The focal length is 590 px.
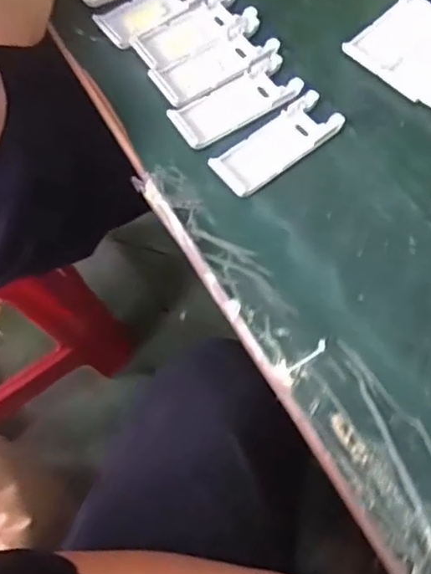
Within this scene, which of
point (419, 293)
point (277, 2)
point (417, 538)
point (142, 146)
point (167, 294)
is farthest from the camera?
point (167, 294)

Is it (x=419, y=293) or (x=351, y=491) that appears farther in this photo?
(x=419, y=293)

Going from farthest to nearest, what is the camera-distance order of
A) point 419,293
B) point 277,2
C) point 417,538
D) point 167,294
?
point 167,294
point 277,2
point 419,293
point 417,538

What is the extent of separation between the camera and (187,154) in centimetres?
45.8

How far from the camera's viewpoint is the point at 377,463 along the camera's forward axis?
369 millimetres

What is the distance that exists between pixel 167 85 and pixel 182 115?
31 mm

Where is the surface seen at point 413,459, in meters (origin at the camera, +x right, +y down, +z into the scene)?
(0.124, 0.108, 0.367)

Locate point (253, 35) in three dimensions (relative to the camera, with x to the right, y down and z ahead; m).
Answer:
(0.032, -0.212, 0.501)

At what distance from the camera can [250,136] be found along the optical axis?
18.26 inches

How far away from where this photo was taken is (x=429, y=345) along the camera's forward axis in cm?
39.6

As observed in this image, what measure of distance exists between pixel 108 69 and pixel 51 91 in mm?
161

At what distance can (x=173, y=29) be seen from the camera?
507 mm

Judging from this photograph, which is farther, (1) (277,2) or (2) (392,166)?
(1) (277,2)

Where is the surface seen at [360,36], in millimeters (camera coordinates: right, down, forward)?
(121, -210, 494)

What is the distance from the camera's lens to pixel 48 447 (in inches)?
40.66

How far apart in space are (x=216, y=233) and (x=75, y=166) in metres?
0.311

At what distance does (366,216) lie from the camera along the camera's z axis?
1.428 ft

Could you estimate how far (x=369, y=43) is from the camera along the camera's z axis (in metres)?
0.491

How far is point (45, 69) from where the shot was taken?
62.0 cm

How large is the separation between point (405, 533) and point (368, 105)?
1.036 feet

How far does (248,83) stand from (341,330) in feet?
0.719

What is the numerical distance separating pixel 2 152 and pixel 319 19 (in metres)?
0.339
